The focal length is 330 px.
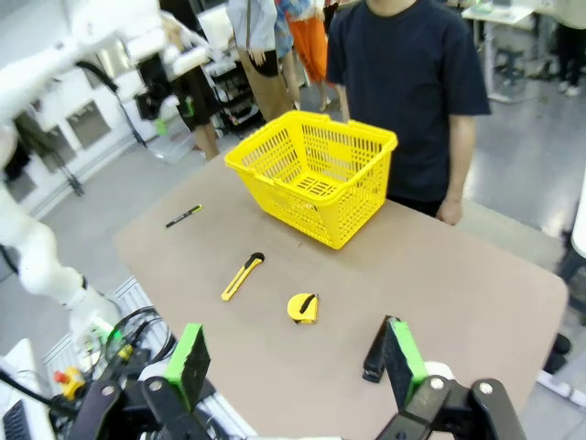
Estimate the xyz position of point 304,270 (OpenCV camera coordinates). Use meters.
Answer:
(0.025, 0.095, 0.735)

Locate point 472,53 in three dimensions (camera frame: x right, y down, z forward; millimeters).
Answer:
(414, -401, 613)

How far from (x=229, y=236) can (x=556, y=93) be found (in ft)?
12.298

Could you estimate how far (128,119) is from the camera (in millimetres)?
3501

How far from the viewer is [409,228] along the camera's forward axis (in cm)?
73.7

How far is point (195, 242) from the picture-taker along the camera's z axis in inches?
35.52

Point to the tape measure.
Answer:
[302, 307]

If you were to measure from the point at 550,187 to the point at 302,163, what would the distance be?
1.943m

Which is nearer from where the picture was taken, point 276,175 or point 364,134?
point 364,134

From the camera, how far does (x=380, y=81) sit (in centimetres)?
77.7

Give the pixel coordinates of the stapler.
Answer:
(377, 348)

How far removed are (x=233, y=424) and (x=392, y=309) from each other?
1.439 feet

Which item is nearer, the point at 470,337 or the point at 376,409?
the point at 376,409

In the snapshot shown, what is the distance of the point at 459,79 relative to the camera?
25.70 inches

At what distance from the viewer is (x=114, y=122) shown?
375.4 centimetres

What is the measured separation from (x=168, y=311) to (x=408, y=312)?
0.549m

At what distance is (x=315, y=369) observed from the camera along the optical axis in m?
0.568

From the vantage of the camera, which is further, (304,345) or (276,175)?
(276,175)

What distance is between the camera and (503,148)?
218.2 centimetres
